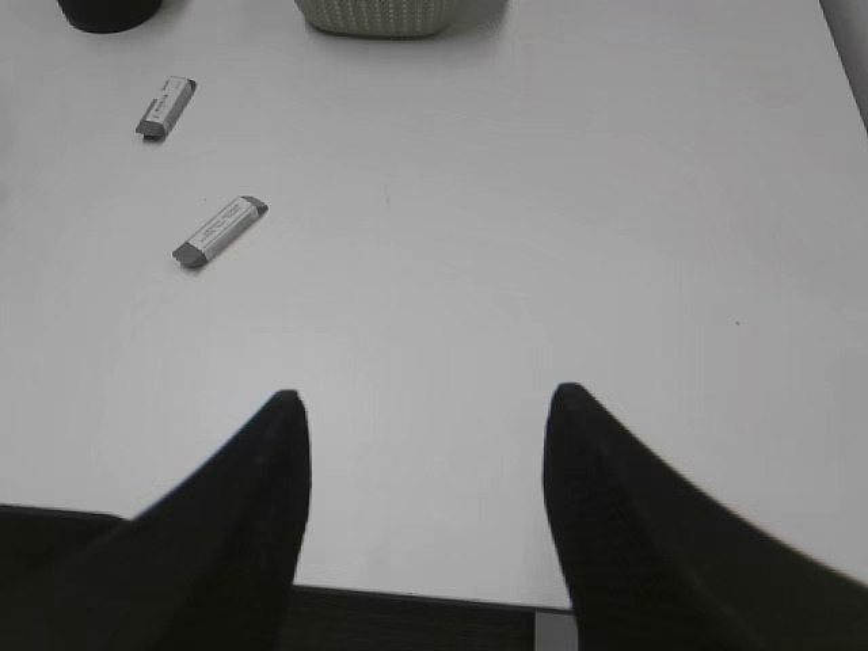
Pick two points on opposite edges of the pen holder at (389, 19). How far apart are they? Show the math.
True span ~ 10.9 cm
Opposite edges: (307, 18), (452, 18)
Span in the image = 452 - 307 = 145 px
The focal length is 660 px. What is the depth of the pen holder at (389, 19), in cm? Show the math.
Distance from the camera = focal length * true span / span in the image = 660 * 10.9 / 145 = 49.6 cm
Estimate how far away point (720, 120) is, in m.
0.466
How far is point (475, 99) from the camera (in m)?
0.478
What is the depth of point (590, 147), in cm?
45.3
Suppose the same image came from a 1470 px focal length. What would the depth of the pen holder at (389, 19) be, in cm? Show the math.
Distance from the camera = focal length * true span / span in the image = 1470 * 10.9 / 145 = 110.5 cm
